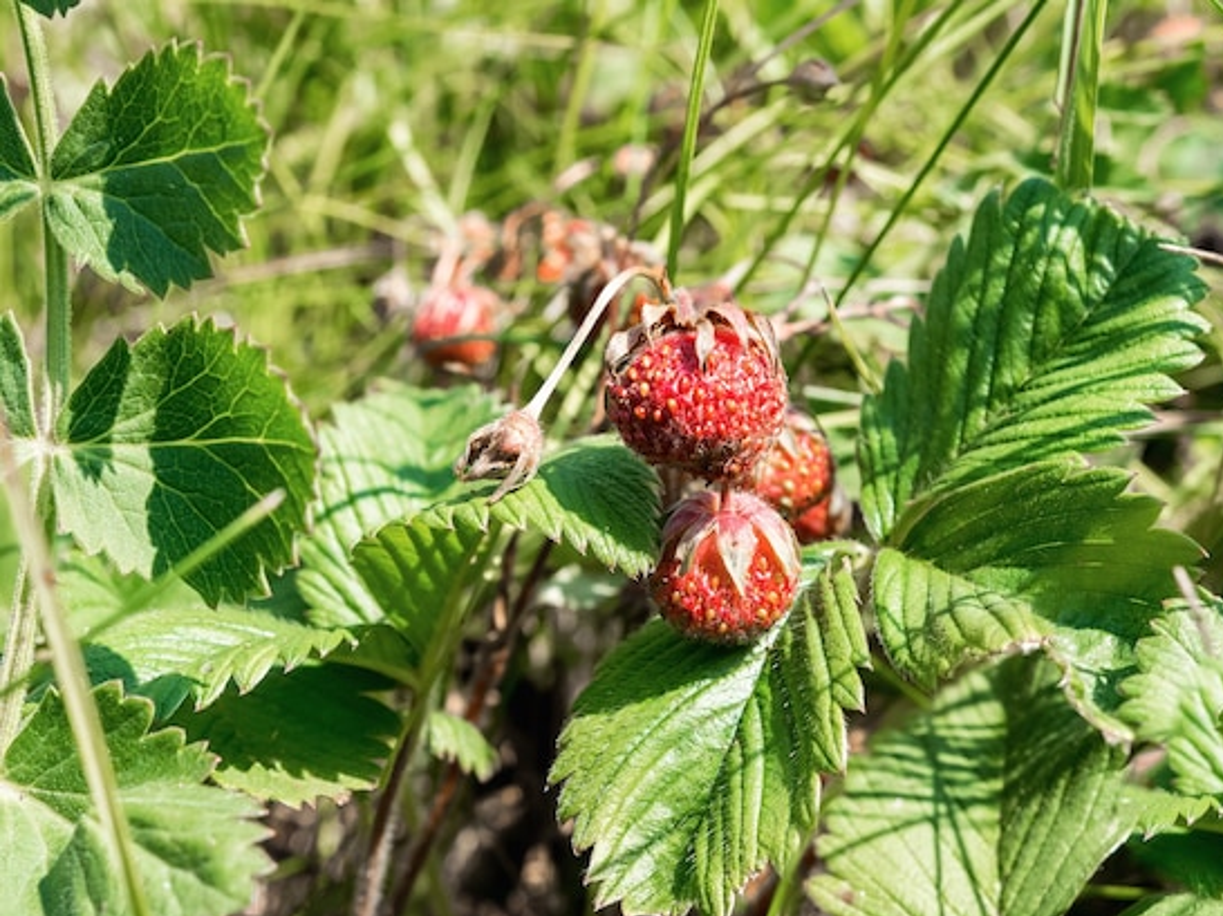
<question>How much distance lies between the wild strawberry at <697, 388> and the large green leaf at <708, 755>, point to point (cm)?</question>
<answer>2.7 cm or so.</answer>
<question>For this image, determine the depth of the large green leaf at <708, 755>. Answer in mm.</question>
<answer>Roughly 169 mm.</answer>
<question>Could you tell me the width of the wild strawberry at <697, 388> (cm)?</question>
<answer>Just about 1.3 cm.</answer>
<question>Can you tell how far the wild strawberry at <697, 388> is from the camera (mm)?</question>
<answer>About 166 mm.</answer>
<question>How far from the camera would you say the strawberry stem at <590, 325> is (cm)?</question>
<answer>I'd say 17.2 cm.</answer>
